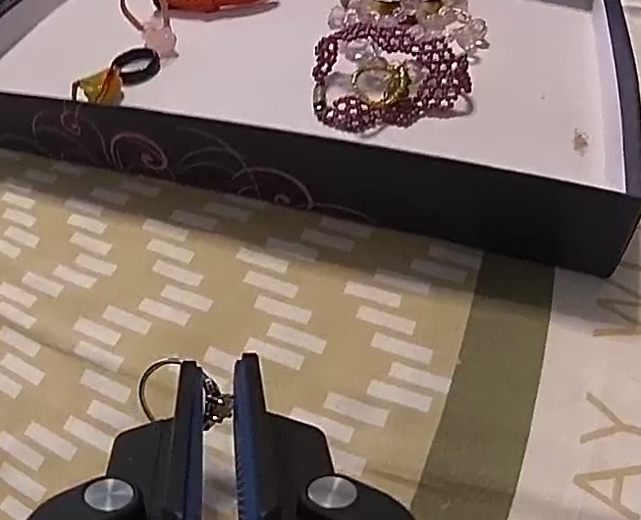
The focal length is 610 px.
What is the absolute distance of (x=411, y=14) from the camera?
0.246 meters

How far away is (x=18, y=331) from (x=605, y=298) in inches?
6.82

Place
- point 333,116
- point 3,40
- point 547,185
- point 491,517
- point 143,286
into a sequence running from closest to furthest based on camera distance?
point 491,517, point 547,185, point 143,286, point 333,116, point 3,40

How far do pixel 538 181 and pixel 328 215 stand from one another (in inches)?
2.64

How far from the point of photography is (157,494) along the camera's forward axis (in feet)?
0.271

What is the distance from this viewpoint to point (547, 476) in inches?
5.12

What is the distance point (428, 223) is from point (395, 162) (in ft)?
0.077

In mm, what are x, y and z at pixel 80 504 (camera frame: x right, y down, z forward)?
(-32, 35, 74)

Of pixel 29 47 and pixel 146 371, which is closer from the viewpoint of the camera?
pixel 146 371

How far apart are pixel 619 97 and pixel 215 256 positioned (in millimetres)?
151

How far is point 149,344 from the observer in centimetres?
16.0

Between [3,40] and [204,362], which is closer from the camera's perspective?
[204,362]

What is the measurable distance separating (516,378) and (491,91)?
12.2 cm

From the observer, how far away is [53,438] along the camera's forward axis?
14.1 centimetres

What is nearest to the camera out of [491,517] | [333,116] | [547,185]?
[491,517]

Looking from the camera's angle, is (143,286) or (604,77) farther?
(604,77)

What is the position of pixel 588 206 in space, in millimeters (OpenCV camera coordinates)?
(72, -13, 148)

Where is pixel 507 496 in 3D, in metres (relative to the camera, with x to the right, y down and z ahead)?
(0.045, 0.054, 0.128)

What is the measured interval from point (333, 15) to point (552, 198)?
144mm

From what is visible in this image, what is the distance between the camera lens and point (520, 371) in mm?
149

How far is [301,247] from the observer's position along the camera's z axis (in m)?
0.180

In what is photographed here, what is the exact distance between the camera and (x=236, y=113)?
0.223 metres

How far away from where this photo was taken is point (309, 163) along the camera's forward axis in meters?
0.171
